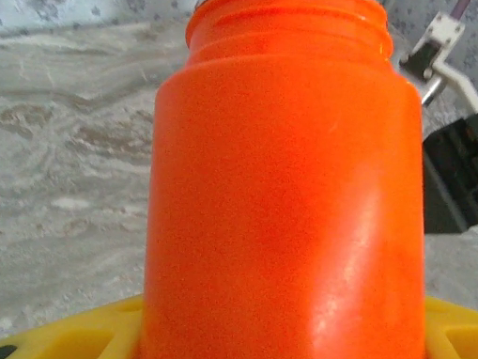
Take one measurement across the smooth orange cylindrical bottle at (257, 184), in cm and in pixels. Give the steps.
True size: about 4.8 cm
Edge pixels: (150, 184), (421, 184)
Apparent size = 421 - 150 = 271 px
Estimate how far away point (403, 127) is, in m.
0.06
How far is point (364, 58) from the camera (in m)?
0.06
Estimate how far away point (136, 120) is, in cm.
43.7
